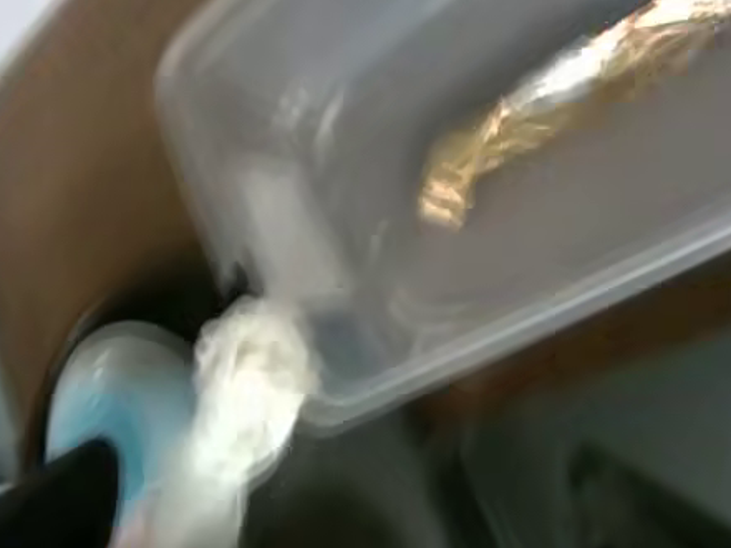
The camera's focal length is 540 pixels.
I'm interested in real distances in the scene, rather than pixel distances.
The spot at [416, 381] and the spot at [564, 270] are 111mm apart.
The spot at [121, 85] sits 412mm from the camera.
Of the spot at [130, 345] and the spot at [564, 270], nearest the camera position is the spot at [564, 270].
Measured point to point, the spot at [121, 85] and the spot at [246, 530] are 345mm apart.
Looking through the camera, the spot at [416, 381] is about 201mm away.
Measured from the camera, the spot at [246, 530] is 357mm away.
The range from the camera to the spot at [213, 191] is 235mm.
